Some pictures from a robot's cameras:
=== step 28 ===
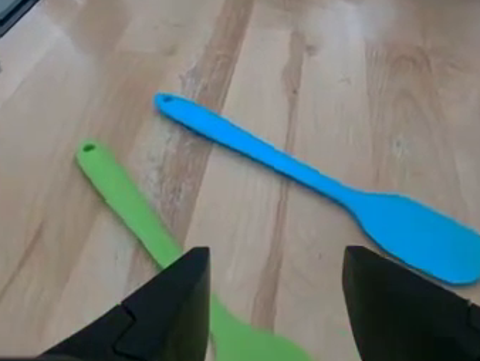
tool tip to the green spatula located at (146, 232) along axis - 4.1 inches
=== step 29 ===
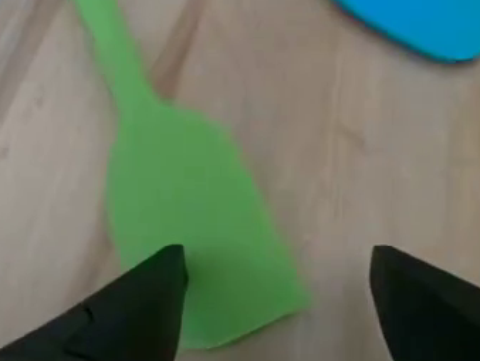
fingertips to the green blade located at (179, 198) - left: 0.9 inches, then up: 0.4 inches, then forward: 0.7 inches
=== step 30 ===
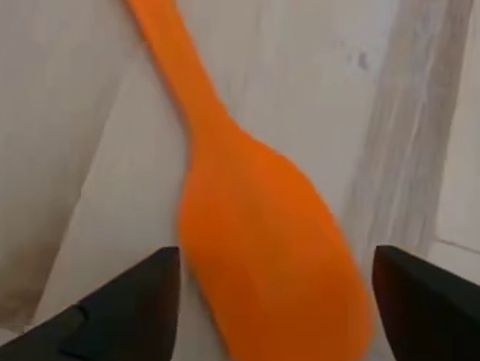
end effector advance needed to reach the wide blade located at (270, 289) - 0.2 inches
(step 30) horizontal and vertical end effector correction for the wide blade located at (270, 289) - left: 0.0 inches, then down: 0.4 inches
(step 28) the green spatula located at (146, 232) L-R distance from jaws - left: 2.0 inches
